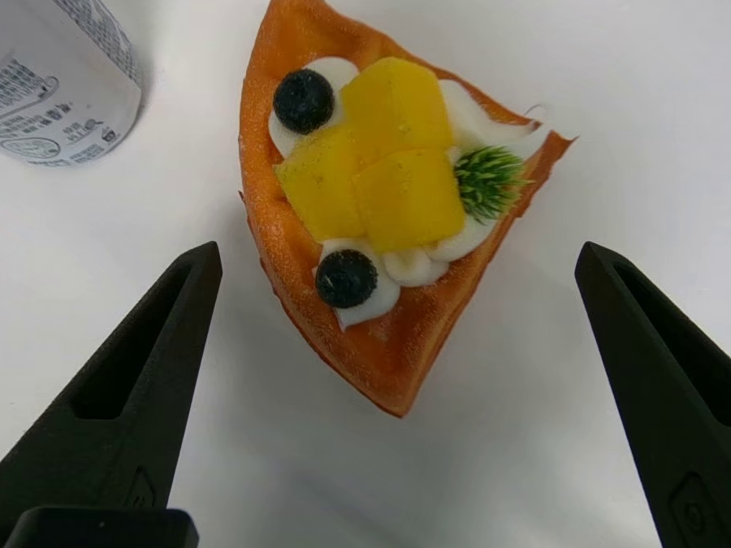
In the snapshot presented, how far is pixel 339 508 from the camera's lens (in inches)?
6.31

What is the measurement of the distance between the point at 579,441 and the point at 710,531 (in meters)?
0.09

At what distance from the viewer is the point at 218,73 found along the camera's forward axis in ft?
0.59

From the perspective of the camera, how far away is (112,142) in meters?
0.17

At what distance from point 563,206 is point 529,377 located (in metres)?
0.06

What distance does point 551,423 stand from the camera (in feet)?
0.55

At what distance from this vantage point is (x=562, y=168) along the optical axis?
18.2 cm

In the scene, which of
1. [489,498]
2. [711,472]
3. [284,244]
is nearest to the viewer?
[711,472]

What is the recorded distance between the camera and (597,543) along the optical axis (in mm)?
163

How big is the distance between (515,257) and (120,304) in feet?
0.43

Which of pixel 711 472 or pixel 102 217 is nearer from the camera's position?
pixel 711 472

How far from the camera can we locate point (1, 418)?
160mm

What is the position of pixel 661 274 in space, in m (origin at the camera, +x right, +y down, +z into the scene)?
(0.099, 0.000, 0.178)

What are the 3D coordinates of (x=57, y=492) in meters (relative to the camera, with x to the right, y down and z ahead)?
(-0.041, 0.029, 0.068)

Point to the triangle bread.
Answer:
(388, 207)

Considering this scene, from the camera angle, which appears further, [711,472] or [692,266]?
[692,266]

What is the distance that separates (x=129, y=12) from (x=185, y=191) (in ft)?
0.23

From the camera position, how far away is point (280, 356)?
0.17 metres
